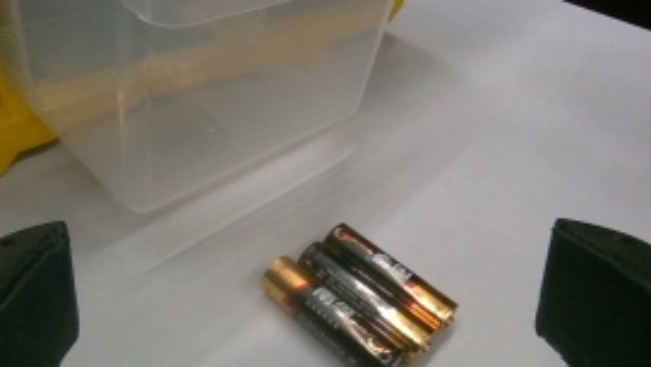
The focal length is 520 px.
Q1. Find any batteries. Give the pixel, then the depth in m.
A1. [359, 298], 0.170 m

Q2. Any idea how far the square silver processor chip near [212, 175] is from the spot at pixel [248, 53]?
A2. no square silver processor chip in view

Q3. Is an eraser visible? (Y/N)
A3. N

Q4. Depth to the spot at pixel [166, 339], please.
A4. 0.152 m

